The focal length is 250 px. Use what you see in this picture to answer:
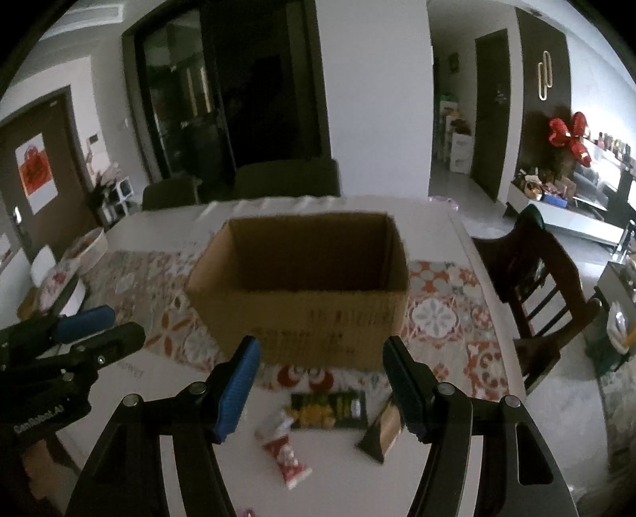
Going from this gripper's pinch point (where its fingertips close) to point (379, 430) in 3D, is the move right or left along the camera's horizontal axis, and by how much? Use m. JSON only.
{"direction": "right", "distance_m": 0.063}

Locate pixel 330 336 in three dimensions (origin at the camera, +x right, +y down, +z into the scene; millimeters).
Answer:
(8, 64, 248)

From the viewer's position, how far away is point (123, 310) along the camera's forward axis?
42.2 cm

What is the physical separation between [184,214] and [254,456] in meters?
0.81

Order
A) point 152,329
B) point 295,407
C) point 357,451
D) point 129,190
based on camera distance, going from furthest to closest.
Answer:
point 129,190
point 152,329
point 295,407
point 357,451

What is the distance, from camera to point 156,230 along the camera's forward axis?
70.8cm

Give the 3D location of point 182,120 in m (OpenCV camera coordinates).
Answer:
(-1.042, -1.149, 1.342)

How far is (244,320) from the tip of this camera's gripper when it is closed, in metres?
0.14

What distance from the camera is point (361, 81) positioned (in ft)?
3.24

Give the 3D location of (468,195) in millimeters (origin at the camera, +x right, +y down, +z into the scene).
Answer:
(1676, -895, 2341)

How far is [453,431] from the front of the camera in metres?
0.05

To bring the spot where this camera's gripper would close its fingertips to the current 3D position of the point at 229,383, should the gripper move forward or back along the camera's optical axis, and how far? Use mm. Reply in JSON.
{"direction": "back", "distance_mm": 49}

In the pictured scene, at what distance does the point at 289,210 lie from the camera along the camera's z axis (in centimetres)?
67.0

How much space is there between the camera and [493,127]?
1931 millimetres

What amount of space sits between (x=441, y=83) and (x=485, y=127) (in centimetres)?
148.0

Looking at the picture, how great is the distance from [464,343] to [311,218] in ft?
0.93

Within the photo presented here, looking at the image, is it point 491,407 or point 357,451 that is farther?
point 357,451

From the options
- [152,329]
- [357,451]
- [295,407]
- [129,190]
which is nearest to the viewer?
[357,451]

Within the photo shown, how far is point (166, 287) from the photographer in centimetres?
46.9

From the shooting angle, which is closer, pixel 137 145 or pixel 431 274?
pixel 431 274

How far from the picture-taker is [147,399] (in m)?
0.27

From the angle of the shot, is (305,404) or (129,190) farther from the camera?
(129,190)

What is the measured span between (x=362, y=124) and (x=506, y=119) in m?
1.93

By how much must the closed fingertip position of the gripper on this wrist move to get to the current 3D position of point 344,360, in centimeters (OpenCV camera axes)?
(2.6, 6.8, 15.4)

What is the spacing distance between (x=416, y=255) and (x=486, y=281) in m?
0.15

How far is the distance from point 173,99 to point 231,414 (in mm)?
2073

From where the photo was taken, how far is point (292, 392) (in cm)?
28.6
